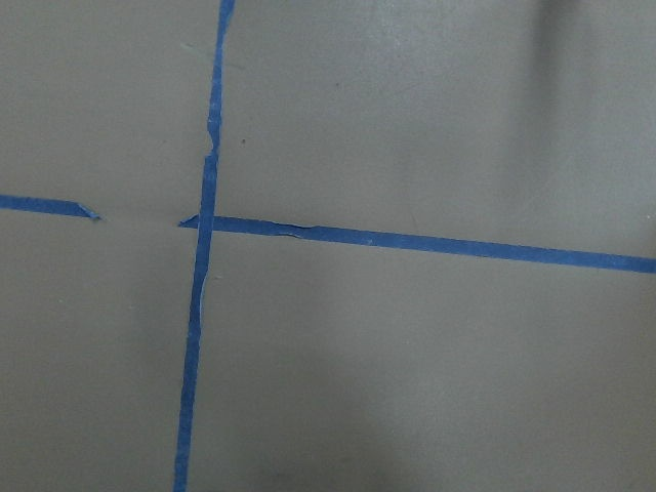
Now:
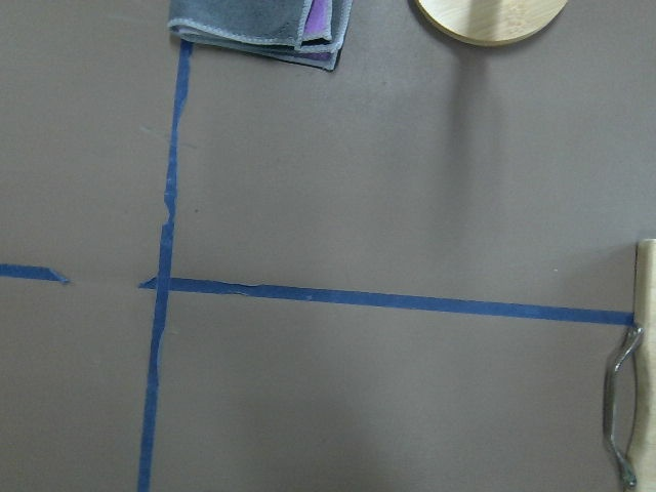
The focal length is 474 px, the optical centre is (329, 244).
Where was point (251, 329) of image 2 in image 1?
[304, 275]
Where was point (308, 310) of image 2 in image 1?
[367, 255]
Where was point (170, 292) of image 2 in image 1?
[214, 232]
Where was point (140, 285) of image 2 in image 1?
[181, 223]
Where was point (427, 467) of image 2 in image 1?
[495, 430]
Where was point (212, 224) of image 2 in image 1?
[262, 157]
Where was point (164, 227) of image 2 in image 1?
[207, 158]
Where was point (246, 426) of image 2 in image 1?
[296, 382]
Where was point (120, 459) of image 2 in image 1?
[157, 414]
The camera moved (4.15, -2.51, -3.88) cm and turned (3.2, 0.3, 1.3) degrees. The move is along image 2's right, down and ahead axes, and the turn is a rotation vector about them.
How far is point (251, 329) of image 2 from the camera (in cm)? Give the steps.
In image 1: (304, 275)
Lens distortion: small
Without the rotation = (304, 275) rotated by (-3.2, -0.3, -1.3) degrees = (302, 302)
Shift in x = 302 - 251 = 51 px
Pixels from centre = 302 - 329 = -27 px
Depth = (focal length × move right - pixels from centre × move ahead) / shift = (474 × 4.15 - (-27) × (-3.88)) / 51 = (1967.1 - 104.76) / 51 = 1862.34 / 51 = 36.5 cm
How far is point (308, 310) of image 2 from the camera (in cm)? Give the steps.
In image 1: (367, 255)
Lens distortion: small
Without the rotation = (367, 255) rotated by (-3.2, -0.3, -1.3) degrees = (365, 281)
Shift in x = 365 - 308 = 57 px
Pixels from centre = 365 - 329 = 36 px
Depth = (focal length × move right - pixels from centre × move ahead) / shift = (474 × 4.15 - 36 × (-3.88)) / 57 = (1967.1 - (-139.68)) / 57 = 2106.78 / 57 = 37.0 cm
